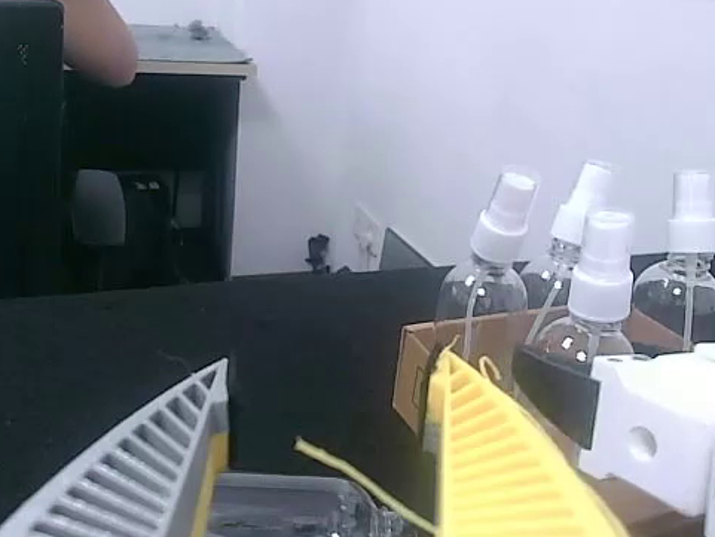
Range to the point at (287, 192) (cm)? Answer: About 170.8 cm.
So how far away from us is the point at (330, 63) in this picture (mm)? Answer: It's 1569 mm away.
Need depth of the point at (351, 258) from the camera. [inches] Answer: 64.8 in.
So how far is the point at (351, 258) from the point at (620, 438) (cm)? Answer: Roughly 143.2 cm.
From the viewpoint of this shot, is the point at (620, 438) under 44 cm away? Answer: Yes.
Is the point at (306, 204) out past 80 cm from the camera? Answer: Yes.
